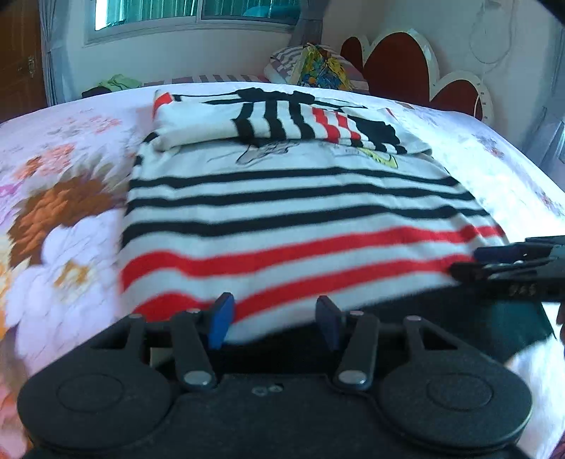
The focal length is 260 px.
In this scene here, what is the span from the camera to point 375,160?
31.4 centimetres

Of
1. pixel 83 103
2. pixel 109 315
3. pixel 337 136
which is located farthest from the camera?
pixel 83 103

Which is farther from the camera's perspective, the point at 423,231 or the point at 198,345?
the point at 423,231

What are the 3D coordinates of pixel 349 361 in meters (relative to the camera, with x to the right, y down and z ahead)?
(0.021, 0.034, 0.067)

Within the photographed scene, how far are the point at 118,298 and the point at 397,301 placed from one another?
186mm

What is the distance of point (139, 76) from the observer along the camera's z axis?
1.38m

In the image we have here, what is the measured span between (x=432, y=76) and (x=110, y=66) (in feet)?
6.67

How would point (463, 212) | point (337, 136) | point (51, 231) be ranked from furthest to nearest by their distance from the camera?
point (337, 136) > point (463, 212) > point (51, 231)

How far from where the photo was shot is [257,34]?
57.63 inches

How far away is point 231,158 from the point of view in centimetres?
26.1

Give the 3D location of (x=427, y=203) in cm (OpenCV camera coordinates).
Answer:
(17.5, -4.4, 26.5)

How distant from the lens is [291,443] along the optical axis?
0.132 ft

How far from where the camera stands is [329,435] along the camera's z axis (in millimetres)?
42

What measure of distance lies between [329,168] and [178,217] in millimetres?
169

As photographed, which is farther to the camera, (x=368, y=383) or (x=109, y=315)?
(x=109, y=315)

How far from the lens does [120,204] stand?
0.20 m

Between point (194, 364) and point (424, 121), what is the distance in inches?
28.36

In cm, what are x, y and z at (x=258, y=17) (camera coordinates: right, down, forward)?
(-13.4, -166.1, 140.6)

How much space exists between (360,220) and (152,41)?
76.13 inches

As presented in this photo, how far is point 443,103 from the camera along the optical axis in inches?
39.81

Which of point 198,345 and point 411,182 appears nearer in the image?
point 198,345

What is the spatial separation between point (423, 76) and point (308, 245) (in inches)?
58.94

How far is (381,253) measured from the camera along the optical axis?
0.20 m
